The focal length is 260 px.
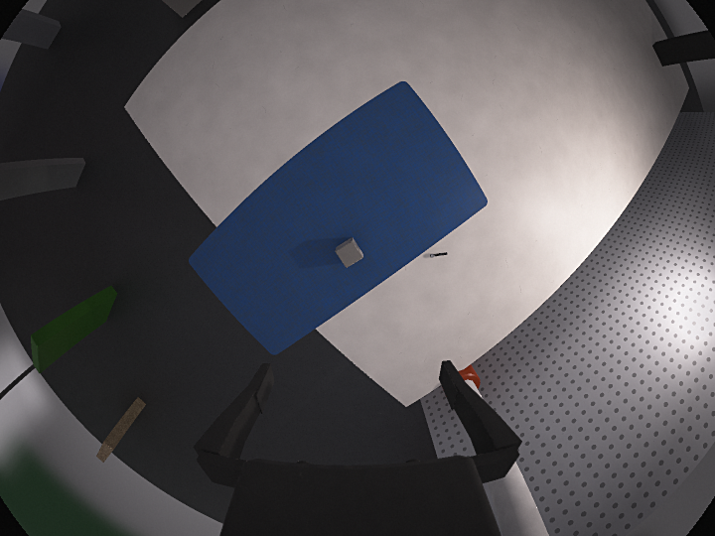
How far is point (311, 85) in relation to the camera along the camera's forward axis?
0.365 metres

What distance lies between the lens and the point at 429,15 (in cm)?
31.8

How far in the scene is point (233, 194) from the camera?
16.39 inches

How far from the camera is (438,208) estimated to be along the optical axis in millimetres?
435

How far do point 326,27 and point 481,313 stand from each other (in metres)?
0.630

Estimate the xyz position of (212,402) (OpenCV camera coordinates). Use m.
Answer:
(-0.948, 0.877, 1.385)

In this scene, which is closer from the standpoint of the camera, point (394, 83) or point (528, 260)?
point (394, 83)

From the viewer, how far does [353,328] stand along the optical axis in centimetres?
50.0

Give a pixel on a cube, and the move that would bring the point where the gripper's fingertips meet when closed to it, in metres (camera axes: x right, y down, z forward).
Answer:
(349, 252), offset (-0.013, -0.084, 0.282)

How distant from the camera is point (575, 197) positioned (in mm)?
428

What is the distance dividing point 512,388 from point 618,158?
2.148 feet

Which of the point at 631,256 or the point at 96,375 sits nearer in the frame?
the point at 631,256

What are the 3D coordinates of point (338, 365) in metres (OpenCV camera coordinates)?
(-0.099, 0.502, 1.291)

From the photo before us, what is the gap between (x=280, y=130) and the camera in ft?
1.270

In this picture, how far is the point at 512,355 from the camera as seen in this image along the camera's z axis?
23.59 inches

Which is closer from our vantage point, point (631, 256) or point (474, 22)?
point (474, 22)

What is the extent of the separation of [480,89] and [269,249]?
484 millimetres

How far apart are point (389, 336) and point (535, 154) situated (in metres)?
0.472
